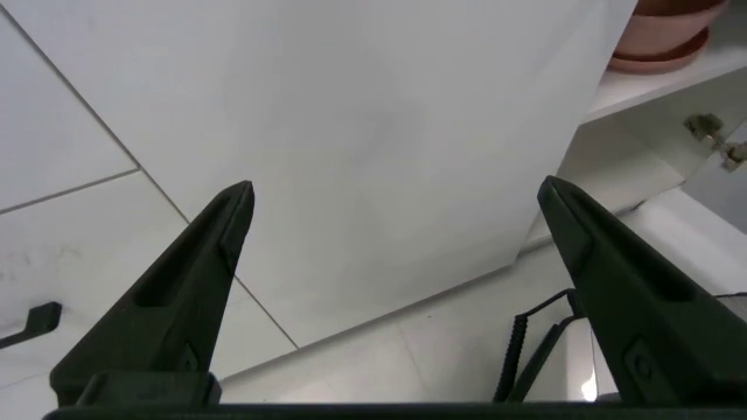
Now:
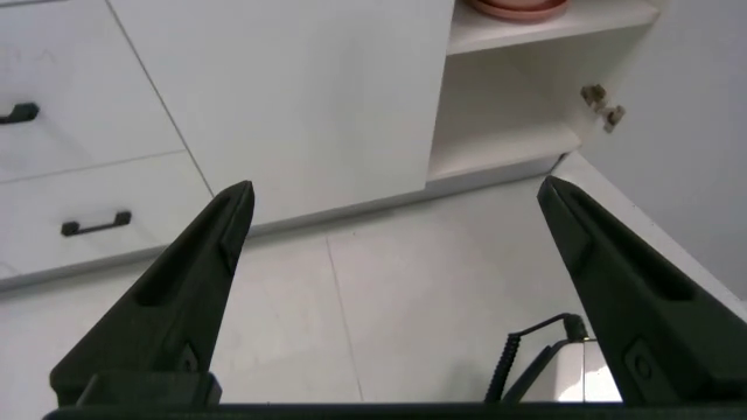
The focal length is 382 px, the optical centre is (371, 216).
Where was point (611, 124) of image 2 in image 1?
[734, 161]
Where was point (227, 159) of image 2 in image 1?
[295, 304]
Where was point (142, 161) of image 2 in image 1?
hidden
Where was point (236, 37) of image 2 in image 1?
[324, 194]
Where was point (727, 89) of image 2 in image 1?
out of view
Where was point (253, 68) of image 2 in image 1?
[342, 217]
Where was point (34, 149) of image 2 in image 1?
[45, 357]
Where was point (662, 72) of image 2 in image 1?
out of view
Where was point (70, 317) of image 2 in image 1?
out of view
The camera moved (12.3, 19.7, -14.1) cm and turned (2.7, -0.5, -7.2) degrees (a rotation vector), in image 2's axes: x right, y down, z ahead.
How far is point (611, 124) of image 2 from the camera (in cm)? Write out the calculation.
Same point in image 1: (734, 161)
Lens distortion: small
Without the rotation = (734, 161) rotated by (-2.7, 0.5, 7.2) degrees = (742, 225)
Disparity in x = 742 − 611 = 131 px
Pixels from centre = 742 − 371 = 371 px
Depth = (focal length × move right − pixels from centre × move ahead) ÷ disparity = (382 × 12.3 − 371 × (-14.1)) ÷ 131 = (4698.6 − (-5231.1)) ÷ 131 = 9929.7 ÷ 131 = 75.8 cm
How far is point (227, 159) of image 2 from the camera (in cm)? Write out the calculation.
Same point in image 1: (295, 304)
Lens distortion: small
Without the rotation = (295, 304) rotated by (-2.7, 0.5, 7.2) degrees = (286, 313)
Disparity in y = 313 − 159 = 154 px
Pixels from centre = 313 − 216 = 97 px
Depth = (focal length × move down − pixels from centre × move ahead) ÷ disparity = (382 × 19.7 − 97 × (-14.1)) ÷ 154 = (7525.4 − (-1367.7)) ÷ 154 = 8893.1 ÷ 154 = 57.7 cm
